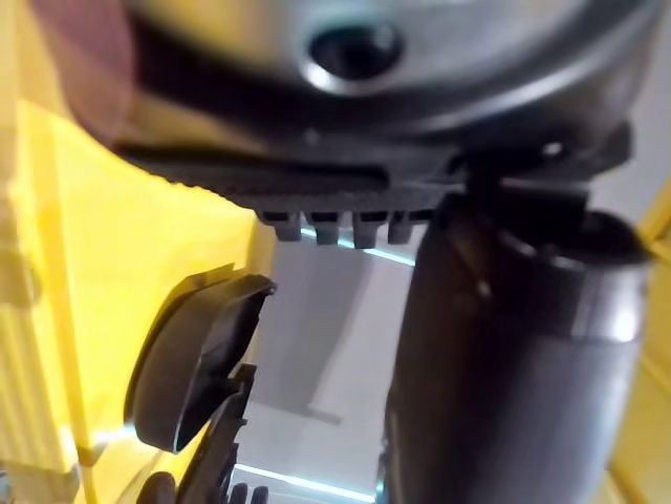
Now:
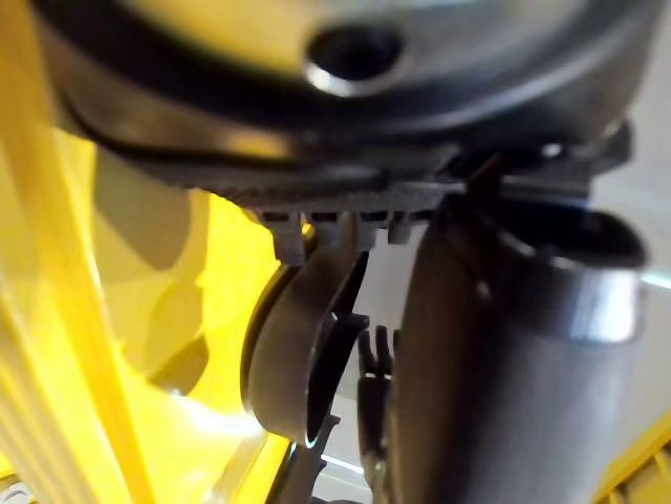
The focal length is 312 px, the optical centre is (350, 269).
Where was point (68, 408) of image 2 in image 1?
[66, 406]
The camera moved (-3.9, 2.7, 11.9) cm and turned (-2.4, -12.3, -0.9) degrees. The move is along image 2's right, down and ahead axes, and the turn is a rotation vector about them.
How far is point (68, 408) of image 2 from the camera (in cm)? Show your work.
Same point in image 1: (66, 406)
Lens distortion: small
With the camera's turn undone = (66, 406) rotated by (2.4, 12.3, 0.9) degrees = (171, 369)
Shift in x = 171 - 68 = 103 px
Pixels from centre = 171 - 350 = -179 px
Depth = (focal length * move right - pixels from centre * move ahead) / shift = (312 * (-3.9) - (-179) * 11.9) / 103 = (-1216.8 - (-2130.1)) / 103 = 913.3 / 103 = 8.9 cm
